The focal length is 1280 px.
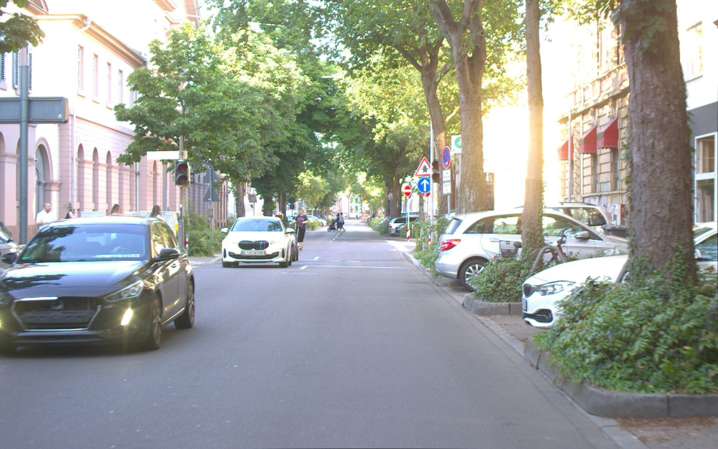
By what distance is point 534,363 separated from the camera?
12.8m

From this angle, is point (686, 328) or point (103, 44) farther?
point (103, 44)

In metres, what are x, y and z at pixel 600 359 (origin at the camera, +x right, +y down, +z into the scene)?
(1.88, 1.06, 9.87)

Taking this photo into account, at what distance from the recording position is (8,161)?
133 feet

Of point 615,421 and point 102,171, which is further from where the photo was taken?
point 102,171

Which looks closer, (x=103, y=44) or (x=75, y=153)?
(x=75, y=153)

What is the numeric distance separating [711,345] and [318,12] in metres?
29.7

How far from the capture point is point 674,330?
9582mm

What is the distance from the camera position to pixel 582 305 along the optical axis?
38.4ft

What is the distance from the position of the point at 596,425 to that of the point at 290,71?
2294 inches

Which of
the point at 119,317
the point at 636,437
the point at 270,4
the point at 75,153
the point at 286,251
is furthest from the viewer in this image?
the point at 75,153

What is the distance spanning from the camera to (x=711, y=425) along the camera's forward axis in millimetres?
8812

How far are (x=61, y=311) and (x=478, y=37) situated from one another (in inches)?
626

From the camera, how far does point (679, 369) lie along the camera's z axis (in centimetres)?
910

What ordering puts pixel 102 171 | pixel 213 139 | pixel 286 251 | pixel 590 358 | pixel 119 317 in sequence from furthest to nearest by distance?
pixel 102 171, pixel 213 139, pixel 286 251, pixel 119 317, pixel 590 358

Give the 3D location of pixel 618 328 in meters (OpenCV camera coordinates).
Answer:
(2.01, 0.83, 9.83)

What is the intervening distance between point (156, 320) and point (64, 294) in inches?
38.8

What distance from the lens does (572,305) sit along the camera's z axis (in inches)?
470

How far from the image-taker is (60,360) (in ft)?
43.0

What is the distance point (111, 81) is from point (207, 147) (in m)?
12.4

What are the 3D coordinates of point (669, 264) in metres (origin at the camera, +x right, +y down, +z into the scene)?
(2.59, 0.37, 10.61)

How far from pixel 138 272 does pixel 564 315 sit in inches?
184

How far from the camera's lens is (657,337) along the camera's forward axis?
9.54m
